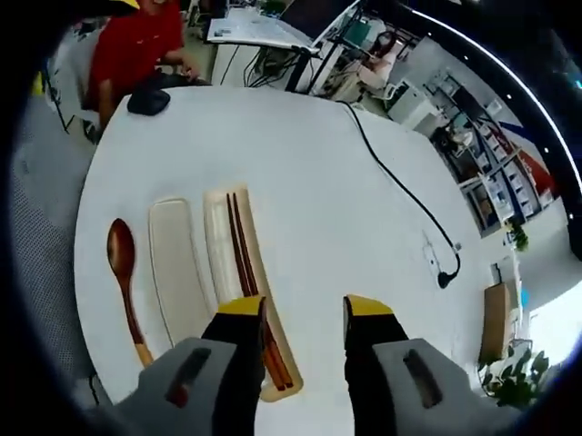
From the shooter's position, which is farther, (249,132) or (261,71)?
(261,71)

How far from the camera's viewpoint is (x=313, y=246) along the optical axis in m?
0.243

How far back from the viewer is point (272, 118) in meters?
0.335

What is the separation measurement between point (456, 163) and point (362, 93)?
11.180 feet

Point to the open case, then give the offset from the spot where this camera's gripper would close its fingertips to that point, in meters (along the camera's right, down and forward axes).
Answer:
(251, 272), offset (-0.062, 0.006, 0.061)

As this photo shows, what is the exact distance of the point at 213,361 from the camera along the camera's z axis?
4.9 cm

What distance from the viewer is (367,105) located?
2680 mm

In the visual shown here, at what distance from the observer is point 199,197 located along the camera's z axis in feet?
0.695

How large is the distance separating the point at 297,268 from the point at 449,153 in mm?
4353

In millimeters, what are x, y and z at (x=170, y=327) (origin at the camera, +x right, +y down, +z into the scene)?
(-128, 114, 133)

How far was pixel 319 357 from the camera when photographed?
6.89 inches

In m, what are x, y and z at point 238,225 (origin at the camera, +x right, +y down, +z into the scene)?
(-0.069, 0.015, 0.208)

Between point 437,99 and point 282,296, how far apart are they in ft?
20.466

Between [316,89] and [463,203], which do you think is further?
[316,89]

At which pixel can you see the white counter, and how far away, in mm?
(309, 182), 292 mm

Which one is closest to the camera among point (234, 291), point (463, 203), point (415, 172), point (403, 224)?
point (234, 291)

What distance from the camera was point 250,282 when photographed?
184 millimetres

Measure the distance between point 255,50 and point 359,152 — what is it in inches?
68.67

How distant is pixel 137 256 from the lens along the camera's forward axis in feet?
0.489

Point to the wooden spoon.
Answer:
(124, 272)
